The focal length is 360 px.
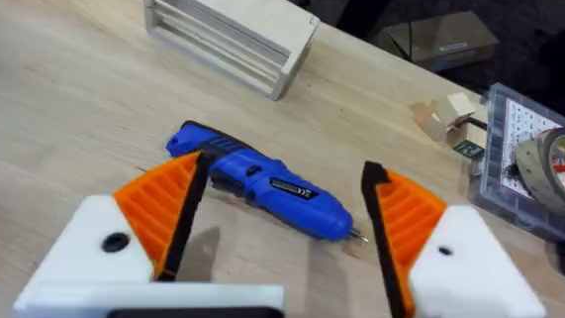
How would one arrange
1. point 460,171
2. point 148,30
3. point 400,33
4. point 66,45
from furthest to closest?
1. point 400,33
2. point 460,171
3. point 148,30
4. point 66,45

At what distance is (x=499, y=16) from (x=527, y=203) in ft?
7.498

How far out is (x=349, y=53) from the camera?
0.518 m

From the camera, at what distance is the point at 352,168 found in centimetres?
43.7

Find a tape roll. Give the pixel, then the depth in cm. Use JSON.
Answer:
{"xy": [550, 167], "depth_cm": 42.6}

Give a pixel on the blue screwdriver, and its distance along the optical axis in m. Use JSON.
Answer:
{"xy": [265, 181], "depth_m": 0.355}

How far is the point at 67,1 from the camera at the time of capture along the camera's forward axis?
42.6 cm

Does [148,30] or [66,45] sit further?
[148,30]

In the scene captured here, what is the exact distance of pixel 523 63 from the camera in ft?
6.874

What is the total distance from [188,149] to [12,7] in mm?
274

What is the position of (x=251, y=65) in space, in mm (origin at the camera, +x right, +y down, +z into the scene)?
(-37, -113, 437)

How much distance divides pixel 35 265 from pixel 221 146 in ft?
0.623

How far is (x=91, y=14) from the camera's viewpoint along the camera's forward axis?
0.427 meters

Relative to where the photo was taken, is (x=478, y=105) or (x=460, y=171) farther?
(x=478, y=105)

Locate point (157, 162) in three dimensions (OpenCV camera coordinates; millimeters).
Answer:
(-129, 4, 374)

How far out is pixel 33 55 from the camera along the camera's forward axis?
386 millimetres

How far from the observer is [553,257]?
1.518 ft

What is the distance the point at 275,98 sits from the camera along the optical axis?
44.3 centimetres

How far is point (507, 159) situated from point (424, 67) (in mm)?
1441
